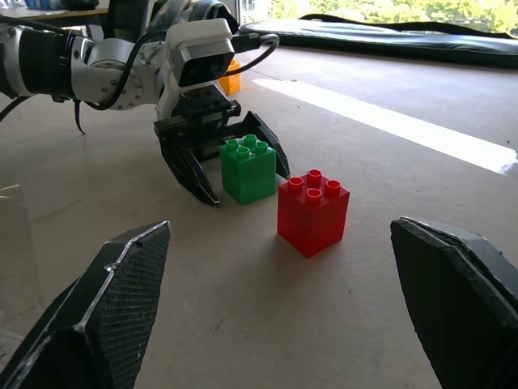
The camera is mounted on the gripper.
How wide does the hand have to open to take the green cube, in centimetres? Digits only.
4.2

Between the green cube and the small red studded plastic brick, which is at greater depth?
green cube

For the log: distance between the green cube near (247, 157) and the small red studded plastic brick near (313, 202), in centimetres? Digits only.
7.1

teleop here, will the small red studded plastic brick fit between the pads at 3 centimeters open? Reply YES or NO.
NO.

